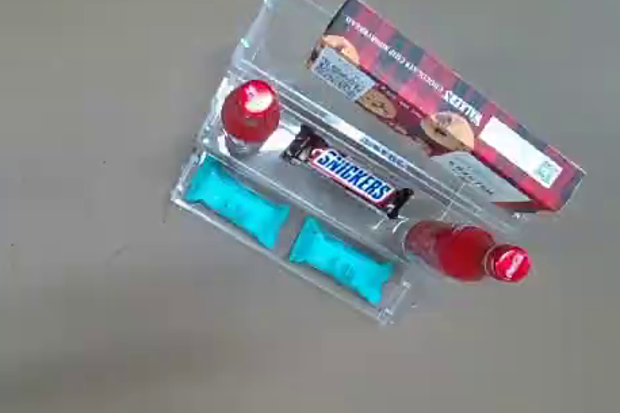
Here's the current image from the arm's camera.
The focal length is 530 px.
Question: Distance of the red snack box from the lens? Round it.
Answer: 16 inches

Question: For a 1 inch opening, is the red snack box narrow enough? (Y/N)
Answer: N

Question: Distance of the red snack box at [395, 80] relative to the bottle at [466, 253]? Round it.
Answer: 6 inches

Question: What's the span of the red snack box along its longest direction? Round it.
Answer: 9 inches

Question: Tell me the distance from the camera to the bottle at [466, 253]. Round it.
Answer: 18 inches

